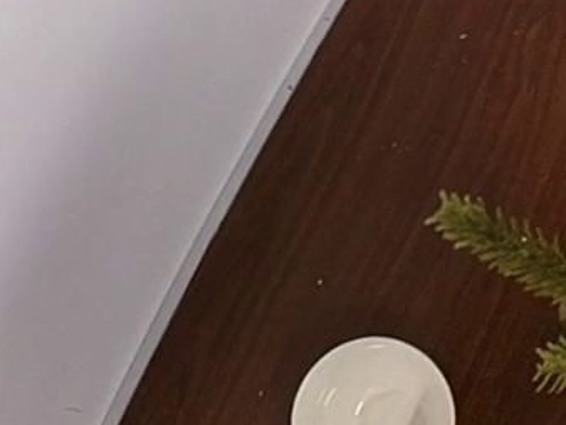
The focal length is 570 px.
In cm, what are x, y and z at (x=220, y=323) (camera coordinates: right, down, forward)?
(-5.9, 10.5, 52.7)

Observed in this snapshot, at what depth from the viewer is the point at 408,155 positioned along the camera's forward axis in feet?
1.650

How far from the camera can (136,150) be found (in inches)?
20.23

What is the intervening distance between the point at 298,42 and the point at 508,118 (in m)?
0.273

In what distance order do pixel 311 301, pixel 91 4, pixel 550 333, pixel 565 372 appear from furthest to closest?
pixel 311 301, pixel 91 4, pixel 550 333, pixel 565 372

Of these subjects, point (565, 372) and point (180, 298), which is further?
point (180, 298)

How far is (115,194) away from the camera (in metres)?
0.509

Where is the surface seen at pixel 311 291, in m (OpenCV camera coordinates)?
(0.025, 0.070, 0.495)

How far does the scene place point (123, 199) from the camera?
518 mm

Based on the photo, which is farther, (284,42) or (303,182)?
(284,42)

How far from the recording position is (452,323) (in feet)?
1.382

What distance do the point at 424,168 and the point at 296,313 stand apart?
6.71 inches

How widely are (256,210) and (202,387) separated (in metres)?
0.180

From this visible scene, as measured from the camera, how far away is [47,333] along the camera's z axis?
0.489m

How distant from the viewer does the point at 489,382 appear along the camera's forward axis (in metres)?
0.388

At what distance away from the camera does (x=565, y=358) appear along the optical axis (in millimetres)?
163

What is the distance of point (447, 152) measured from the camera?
1.591 ft

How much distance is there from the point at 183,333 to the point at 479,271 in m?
0.288

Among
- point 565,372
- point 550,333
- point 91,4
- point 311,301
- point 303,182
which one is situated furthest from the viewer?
point 303,182

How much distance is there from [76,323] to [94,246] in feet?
0.257

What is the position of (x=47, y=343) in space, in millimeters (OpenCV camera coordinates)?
(-221, 124, 492)

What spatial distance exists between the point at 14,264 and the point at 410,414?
0.344 metres

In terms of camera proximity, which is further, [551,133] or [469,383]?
[551,133]
